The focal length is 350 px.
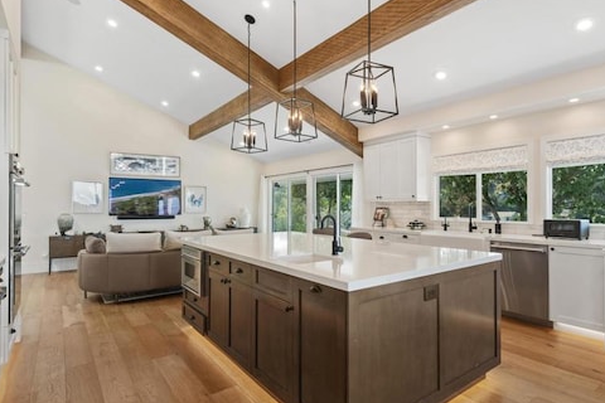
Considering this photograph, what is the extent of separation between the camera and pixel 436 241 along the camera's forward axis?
466 cm

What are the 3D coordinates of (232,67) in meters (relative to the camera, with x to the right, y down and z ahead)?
(-0.93, -1.81, 4.86)

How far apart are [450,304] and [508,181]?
9.89ft

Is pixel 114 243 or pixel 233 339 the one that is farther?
pixel 114 243

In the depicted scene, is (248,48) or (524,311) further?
(248,48)

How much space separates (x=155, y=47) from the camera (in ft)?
19.1

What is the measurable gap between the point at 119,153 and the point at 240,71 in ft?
15.6

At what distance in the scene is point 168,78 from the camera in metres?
6.83

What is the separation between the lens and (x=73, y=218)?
7.72m

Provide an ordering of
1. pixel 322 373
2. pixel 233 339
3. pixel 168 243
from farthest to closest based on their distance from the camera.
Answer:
pixel 168 243 > pixel 233 339 > pixel 322 373

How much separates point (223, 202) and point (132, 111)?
2.98 m

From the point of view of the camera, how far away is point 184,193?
29.7 feet

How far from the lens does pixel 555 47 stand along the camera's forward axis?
321 centimetres

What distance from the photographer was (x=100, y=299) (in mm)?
5219

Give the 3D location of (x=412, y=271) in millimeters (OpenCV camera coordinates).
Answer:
(631, 398, 1972)

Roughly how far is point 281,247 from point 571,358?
2.66 meters

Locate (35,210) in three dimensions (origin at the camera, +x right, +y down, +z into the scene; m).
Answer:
(-5.24, 0.19, 7.46)

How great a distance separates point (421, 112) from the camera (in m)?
5.09

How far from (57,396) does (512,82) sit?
16.6 ft

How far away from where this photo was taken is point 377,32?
3.45m

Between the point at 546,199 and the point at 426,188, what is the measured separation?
66.2 inches

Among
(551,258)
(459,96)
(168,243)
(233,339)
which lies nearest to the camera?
(233,339)

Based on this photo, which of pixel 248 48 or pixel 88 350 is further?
pixel 248 48
